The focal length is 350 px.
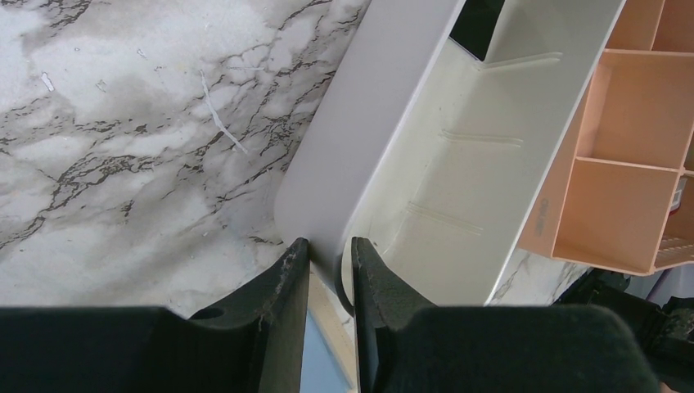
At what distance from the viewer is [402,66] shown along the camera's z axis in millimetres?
133

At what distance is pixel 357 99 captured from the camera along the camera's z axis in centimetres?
15.0

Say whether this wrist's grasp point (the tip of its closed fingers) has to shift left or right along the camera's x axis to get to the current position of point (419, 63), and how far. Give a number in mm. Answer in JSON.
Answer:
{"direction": "right", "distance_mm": 32}

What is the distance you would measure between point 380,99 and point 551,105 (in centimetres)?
11.0

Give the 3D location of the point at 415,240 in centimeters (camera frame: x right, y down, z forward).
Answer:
(4.1, 2.5, 22.6)

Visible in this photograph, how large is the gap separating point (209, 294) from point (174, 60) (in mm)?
116

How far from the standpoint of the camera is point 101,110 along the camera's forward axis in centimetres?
14.5

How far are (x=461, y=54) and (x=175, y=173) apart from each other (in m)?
0.190

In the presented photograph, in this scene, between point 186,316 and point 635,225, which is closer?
point 186,316

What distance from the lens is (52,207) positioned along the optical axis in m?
0.144

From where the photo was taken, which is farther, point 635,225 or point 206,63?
point 635,225

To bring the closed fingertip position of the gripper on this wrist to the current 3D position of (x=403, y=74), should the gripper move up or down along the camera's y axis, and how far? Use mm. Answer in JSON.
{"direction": "up", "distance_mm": 65}

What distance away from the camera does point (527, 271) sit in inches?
13.79

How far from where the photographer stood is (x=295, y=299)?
10.3 cm

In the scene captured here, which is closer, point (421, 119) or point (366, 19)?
point (366, 19)

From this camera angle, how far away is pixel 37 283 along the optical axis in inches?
5.77

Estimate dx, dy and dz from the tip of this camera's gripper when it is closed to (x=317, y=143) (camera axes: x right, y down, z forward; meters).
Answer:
(-0.008, -0.045, 0.014)

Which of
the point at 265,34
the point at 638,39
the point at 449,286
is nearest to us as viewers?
the point at 265,34

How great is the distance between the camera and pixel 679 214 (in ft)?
1.475

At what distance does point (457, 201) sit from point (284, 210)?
0.346 feet

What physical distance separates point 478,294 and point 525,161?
0.244 ft

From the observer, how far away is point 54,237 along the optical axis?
0.146m

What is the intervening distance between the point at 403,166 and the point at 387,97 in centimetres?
10.2

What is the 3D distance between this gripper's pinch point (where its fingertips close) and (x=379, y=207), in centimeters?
8.5

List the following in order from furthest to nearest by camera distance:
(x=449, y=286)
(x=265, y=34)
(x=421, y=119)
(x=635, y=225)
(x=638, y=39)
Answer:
(x=635, y=225), (x=638, y=39), (x=421, y=119), (x=449, y=286), (x=265, y=34)

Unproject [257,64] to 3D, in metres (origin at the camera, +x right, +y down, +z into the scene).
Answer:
(-0.046, -0.067, 0.174)

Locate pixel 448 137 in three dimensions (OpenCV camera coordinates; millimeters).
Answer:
(66, -43, 238)
